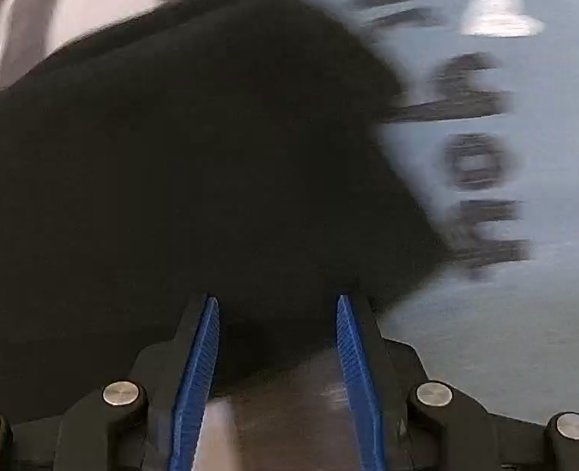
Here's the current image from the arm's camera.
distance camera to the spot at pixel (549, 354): 11 cm
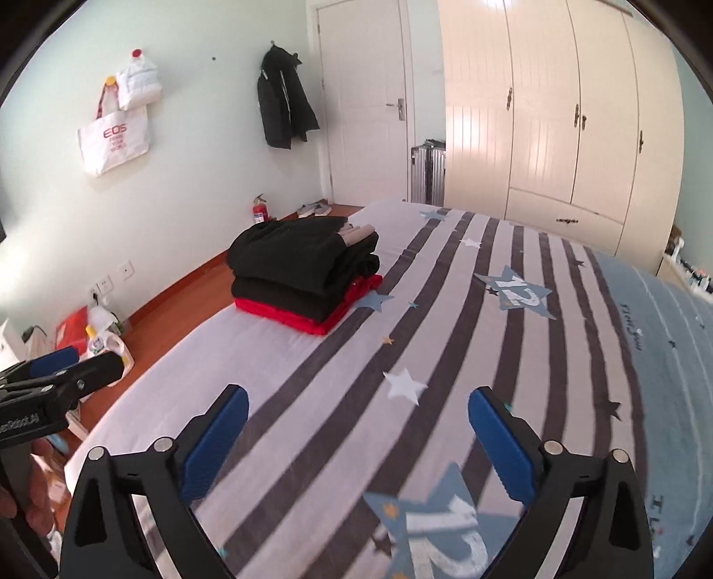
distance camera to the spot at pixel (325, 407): 39 cm
